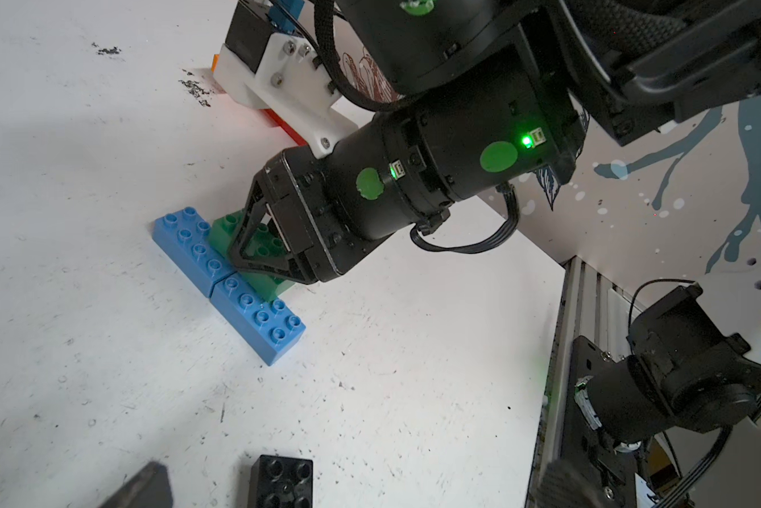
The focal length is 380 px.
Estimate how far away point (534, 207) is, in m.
0.64
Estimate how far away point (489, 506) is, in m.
0.28
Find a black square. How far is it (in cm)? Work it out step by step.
Location: (282, 478)
Endpoints: (249, 493), (312, 497)
Span in pixels = √((312 − 249)² + (497 − 493)²) = 63 px
Real span ≈ 3.4 cm
Depth = focal length × real span ÷ span in pixels = 380 × 3.4 ÷ 63 = 20.5 cm
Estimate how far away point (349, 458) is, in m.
0.26
